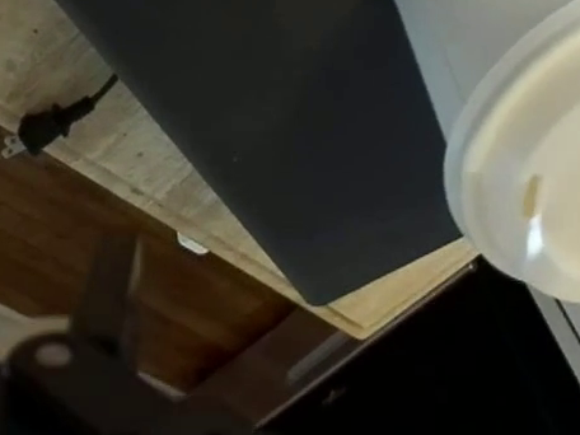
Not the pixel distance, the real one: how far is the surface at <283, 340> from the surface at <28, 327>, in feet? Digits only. 1.8
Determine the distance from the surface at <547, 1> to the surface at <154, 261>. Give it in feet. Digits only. 5.6
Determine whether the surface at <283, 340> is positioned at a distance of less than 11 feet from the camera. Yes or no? yes
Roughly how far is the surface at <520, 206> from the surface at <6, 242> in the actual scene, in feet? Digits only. 5.4
